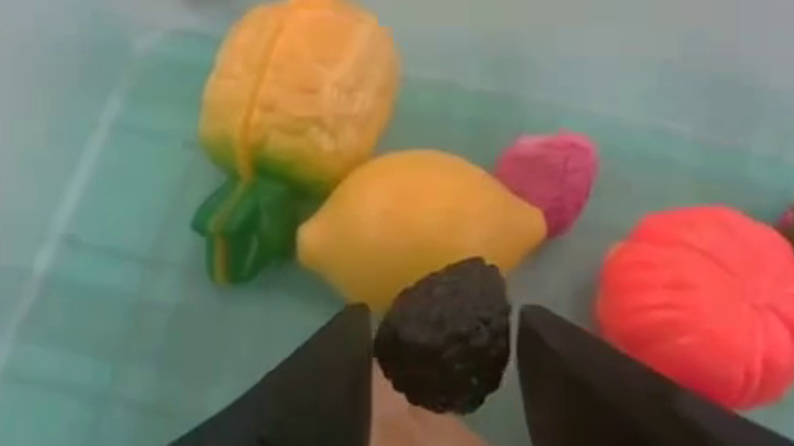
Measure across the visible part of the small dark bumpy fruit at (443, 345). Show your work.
Actual size ≈ 2.6 cm
Endpoints: (443, 268), (443, 413)
Apparent size = 413 - 268 = 145 px
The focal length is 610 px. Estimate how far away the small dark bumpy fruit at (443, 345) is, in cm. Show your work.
Depth = focal length * actual size / apparent size = 610 * 2.6 / 145 = 10.9 cm
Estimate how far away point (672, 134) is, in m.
0.20
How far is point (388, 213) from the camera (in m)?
0.15
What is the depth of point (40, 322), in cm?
17.0
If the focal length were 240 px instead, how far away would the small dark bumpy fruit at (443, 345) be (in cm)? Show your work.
Depth = focal length * actual size / apparent size = 240 * 2.6 / 145 = 4.3 cm
